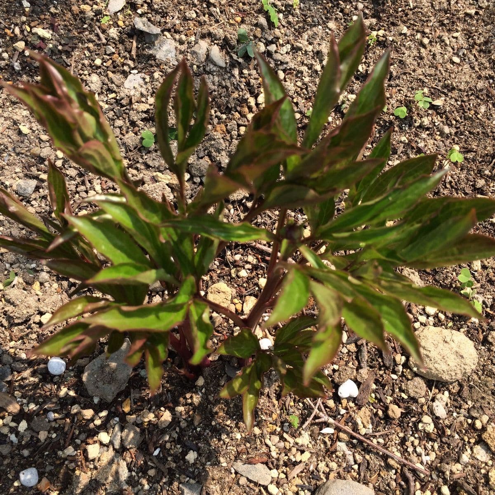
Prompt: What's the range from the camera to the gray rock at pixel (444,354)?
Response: The depth is 52.3 cm.

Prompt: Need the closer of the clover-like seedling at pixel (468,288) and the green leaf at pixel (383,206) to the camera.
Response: The green leaf is nearer.

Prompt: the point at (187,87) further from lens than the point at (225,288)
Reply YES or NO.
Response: NO

